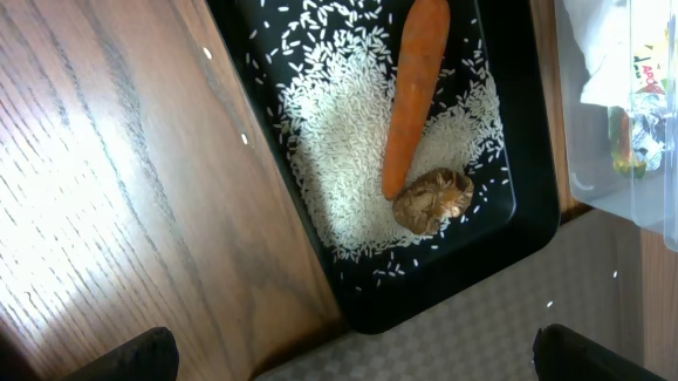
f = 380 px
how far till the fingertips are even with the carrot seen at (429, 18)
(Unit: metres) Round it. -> roughly 0.19 metres
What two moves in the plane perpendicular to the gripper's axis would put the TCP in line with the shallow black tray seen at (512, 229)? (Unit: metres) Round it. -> 0.13 metres to the right; 0.09 metres down
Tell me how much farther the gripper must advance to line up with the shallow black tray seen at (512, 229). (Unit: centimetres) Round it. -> roughly 22 centimetres
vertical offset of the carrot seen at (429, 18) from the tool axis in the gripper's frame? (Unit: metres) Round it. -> 0.08 metres up
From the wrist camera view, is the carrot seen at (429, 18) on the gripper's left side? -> no
